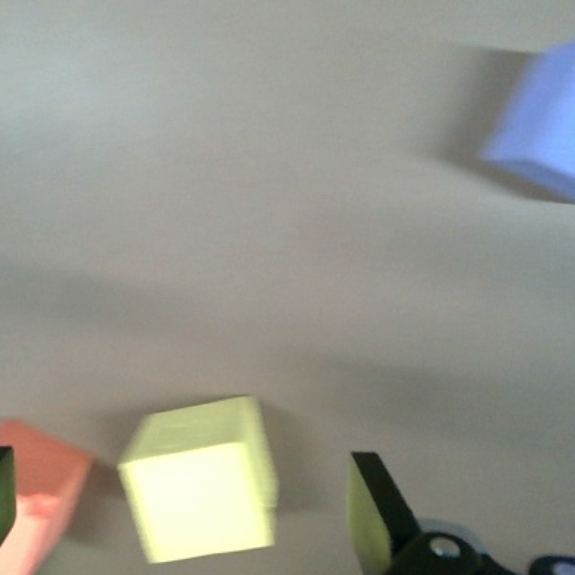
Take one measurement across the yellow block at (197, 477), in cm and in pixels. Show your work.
Real size ≈ 7.9 cm
Opposite edges: (184, 408), (213, 553)
Size in the image = sqrt((213 - 184)^2 + (553 - 408)^2) = 148 px
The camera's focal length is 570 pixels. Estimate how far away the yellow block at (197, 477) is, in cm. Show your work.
Depth = focal length * real size / size in the image = 570 * 7.9 / 148 = 30.4 cm
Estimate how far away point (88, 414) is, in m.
0.352
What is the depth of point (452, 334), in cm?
31.7
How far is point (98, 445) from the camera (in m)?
0.355
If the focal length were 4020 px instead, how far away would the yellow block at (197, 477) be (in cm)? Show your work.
Depth = focal length * real size / size in the image = 4020 * 7.9 / 148 = 214.6 cm
